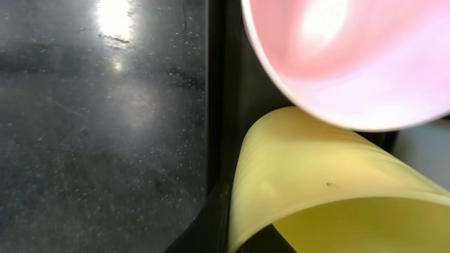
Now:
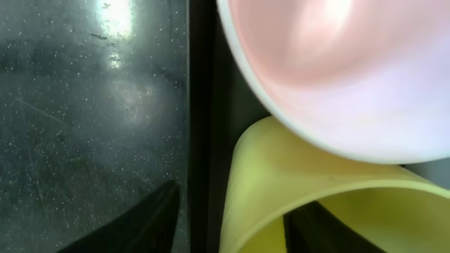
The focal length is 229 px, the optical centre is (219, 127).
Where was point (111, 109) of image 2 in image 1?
[131, 105]
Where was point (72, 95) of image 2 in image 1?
[96, 94]
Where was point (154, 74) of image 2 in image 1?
[170, 73]
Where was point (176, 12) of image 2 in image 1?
[190, 18]
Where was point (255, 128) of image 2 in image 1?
[262, 119]
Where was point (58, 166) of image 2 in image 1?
[82, 159]
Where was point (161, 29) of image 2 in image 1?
[176, 33]
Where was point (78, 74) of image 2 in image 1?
[102, 74]
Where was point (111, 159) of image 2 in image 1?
[130, 151]
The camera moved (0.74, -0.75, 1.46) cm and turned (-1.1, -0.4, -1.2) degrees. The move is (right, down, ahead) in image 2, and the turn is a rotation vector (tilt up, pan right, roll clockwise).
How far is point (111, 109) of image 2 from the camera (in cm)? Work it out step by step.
Match in image 1: (131, 105)
Lens distortion: small
Without the rotation = (131, 105) rotated by (1.1, 0.4, 1.2) degrees = (133, 99)
Parallax in x = 133 - 111 = 22 px
Pixels from centre = 133 - 219 = -86 px
Depth = (focal length * move right - pixels from centre * move ahead) / parallax = (229 * 0.74 - (-86) * 1.46) / 22 = (169.46 - (-125.56)) / 22 = 295.02 / 22 = 13.4 cm
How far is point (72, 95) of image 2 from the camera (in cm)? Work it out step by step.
Match in image 1: (96, 94)
Lens distortion: small
Without the rotation = (96, 94) rotated by (1.1, 0.4, 1.2) degrees = (98, 87)
Parallax in x = 98 - 72 = 26 px
Pixels from centre = 98 - 219 = -121 px
Depth = (focal length * move right - pixels from centre * move ahead) / parallax = (229 * 0.74 - (-121) * 1.46) / 26 = (169.46 - (-176.66)) / 26 = 346.12 / 26 = 13.3 cm
